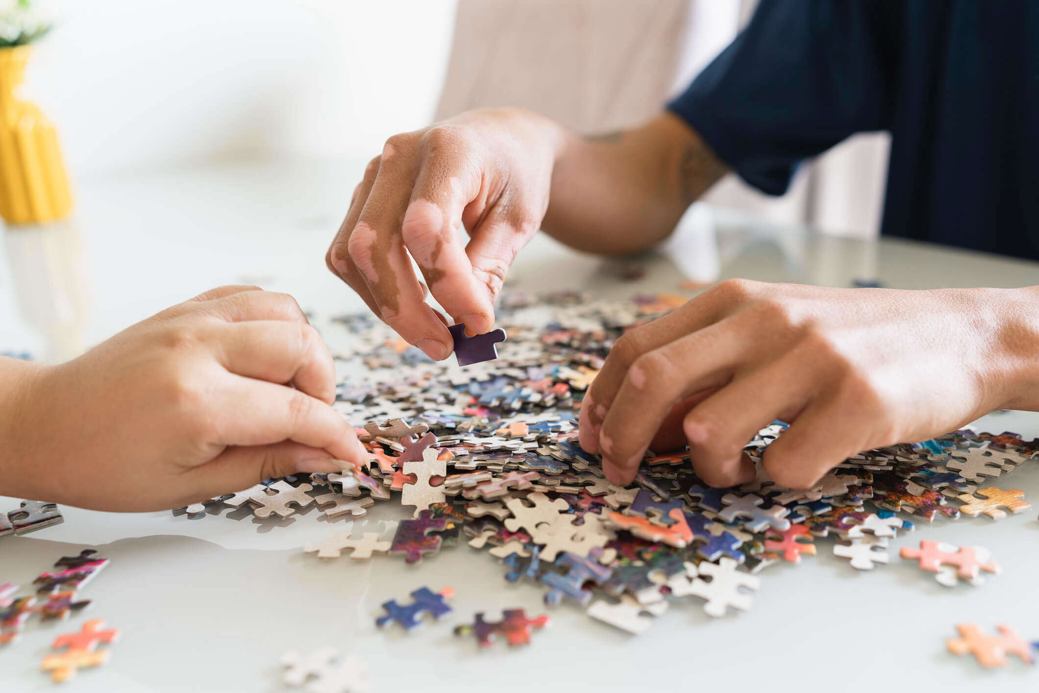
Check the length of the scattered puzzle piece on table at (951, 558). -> The longest side of the scattered puzzle piece on table at (951, 558) is approximately 2.8 centimeters.
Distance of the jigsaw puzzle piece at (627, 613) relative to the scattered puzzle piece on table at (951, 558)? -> The direct distance between the scattered puzzle piece on table at (951, 558) and the jigsaw puzzle piece at (627, 613) works out to 9.2 centimeters.
